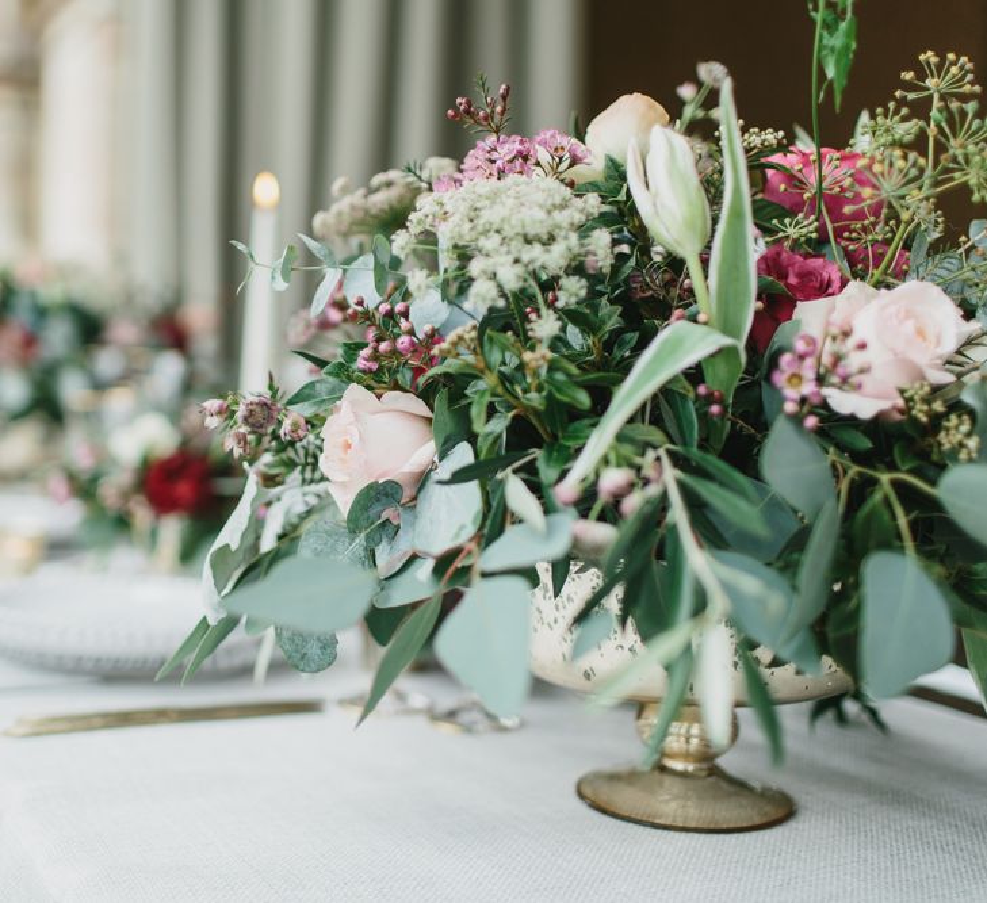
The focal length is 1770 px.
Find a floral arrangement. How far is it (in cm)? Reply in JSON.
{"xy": [149, 485], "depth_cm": 155.0}
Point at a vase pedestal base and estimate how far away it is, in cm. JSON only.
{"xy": [685, 787], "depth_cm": 93.9}
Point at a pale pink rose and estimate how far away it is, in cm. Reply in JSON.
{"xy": [886, 341], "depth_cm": 79.1}
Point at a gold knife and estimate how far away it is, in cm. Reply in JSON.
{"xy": [153, 718], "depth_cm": 105.0}
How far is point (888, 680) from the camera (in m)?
0.702
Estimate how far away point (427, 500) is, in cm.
83.1
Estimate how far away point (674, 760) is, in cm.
95.0
